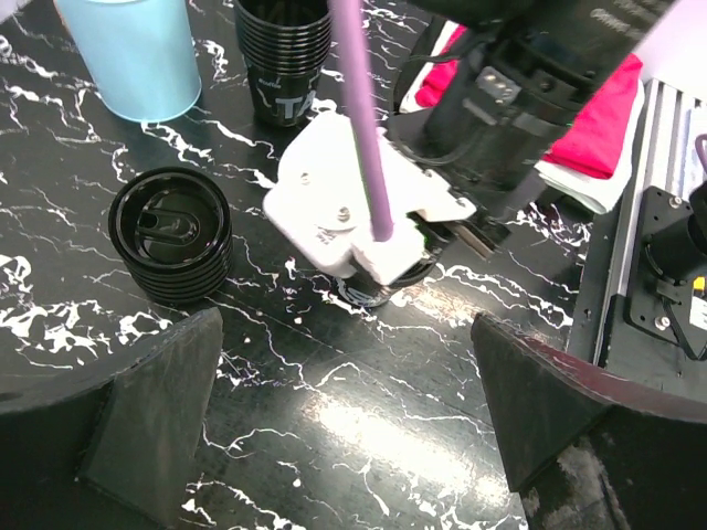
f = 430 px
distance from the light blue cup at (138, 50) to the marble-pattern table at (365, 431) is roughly 39.2 cm
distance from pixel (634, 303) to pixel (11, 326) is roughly 60.1 cm
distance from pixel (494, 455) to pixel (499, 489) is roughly 2.8 cm
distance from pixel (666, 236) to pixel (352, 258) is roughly 47.2 cm
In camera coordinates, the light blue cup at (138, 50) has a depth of 37.9 cm.
